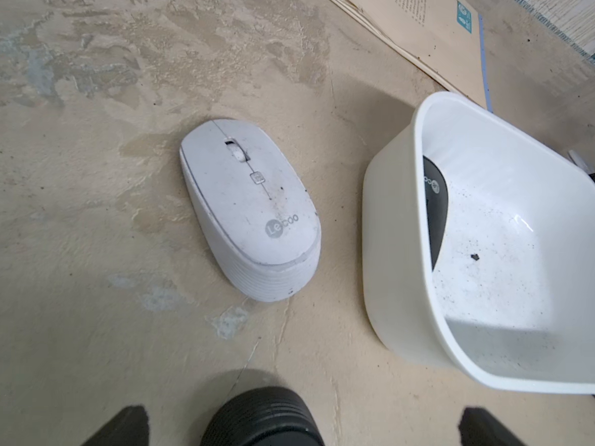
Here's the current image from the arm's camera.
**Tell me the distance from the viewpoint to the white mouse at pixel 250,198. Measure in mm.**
166 mm

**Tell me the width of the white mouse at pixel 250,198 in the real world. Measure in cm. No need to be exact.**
6 cm

